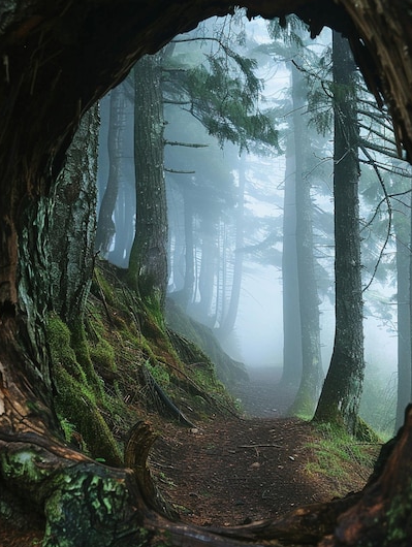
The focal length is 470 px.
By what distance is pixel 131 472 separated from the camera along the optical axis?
216 cm

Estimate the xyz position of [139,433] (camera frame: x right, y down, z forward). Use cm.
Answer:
(-35, 84, 247)

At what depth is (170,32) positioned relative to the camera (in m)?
2.80

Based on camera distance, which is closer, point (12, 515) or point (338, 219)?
point (12, 515)

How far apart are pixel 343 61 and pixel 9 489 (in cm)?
779

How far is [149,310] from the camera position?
354 inches

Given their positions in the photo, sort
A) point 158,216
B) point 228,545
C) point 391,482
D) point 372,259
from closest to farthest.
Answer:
point 391,482 → point 228,545 → point 158,216 → point 372,259

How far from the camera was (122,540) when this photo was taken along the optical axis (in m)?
1.98

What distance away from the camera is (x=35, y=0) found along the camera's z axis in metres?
2.26

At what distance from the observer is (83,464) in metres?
2.16

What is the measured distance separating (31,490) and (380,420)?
69.5 ft

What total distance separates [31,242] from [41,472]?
1.52m

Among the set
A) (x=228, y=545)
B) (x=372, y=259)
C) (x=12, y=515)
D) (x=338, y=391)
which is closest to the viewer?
(x=228, y=545)

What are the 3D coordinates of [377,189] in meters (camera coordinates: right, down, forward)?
(6.59, -3.22, 18.34)

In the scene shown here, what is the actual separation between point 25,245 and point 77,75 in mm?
1087

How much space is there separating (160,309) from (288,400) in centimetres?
1264

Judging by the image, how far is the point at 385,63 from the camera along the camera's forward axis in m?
1.83

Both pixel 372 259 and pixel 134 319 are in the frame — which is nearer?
pixel 134 319

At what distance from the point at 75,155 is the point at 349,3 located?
3.75 metres

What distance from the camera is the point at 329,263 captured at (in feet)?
151

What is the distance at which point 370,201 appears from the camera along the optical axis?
1969 centimetres

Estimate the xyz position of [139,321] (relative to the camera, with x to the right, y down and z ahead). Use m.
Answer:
(-1.19, 0.87, 8.53)

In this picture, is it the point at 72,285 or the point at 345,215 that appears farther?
the point at 345,215
